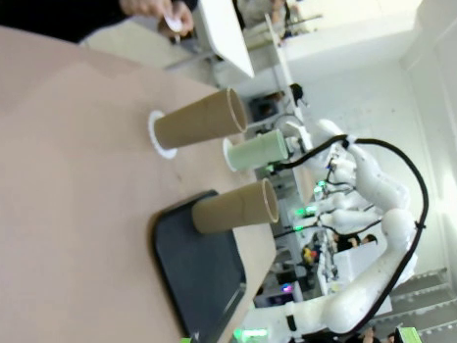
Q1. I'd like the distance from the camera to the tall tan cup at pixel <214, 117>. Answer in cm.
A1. Approx. 59.2 centimetres.

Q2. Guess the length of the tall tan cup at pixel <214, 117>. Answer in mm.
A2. Approx. 173 millimetres.

